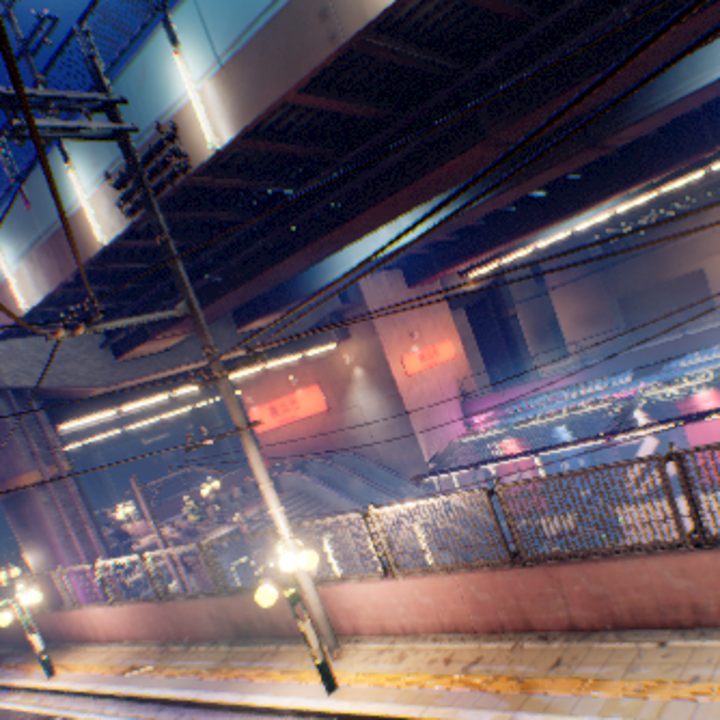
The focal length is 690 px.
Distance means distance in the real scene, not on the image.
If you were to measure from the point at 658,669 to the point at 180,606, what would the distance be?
37.5 feet

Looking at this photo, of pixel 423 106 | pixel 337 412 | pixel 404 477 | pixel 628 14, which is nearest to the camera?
pixel 628 14

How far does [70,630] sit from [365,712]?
1425cm

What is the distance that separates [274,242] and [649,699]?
15.2m

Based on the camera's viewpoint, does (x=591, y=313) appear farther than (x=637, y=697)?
Yes

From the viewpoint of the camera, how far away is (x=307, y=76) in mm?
12742

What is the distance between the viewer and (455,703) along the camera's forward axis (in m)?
8.10

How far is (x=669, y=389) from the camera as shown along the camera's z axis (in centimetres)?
1935

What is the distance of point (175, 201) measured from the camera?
1739 centimetres

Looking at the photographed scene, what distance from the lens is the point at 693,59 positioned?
16451 millimetres

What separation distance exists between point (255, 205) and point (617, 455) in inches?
850

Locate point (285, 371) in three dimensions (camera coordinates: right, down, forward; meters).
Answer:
(-4.00, 0.96, 40.24)

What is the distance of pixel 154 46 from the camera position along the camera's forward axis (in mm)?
15115

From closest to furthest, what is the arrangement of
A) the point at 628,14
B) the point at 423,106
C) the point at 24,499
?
the point at 628,14
the point at 423,106
the point at 24,499

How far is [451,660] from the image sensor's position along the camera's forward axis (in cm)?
935

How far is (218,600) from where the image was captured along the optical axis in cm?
1439

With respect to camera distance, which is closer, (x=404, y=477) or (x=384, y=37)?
(x=384, y=37)

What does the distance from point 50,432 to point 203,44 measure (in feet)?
48.0

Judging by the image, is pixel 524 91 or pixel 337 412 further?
pixel 337 412

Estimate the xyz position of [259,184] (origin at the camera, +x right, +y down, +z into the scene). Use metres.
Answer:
(-2.18, -3.88, 17.03)

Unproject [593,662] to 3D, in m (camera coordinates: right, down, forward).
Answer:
(2.86, 3.72, 7.74)

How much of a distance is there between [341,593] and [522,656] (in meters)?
3.95

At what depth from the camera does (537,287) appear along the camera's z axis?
60.7 metres
